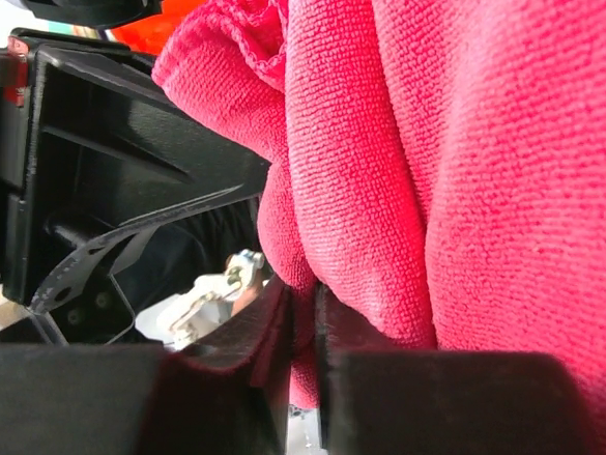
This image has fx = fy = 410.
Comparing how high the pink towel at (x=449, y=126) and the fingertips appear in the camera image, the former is higher.
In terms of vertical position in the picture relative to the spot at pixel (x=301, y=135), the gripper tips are further down.
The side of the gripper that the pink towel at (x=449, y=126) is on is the right.
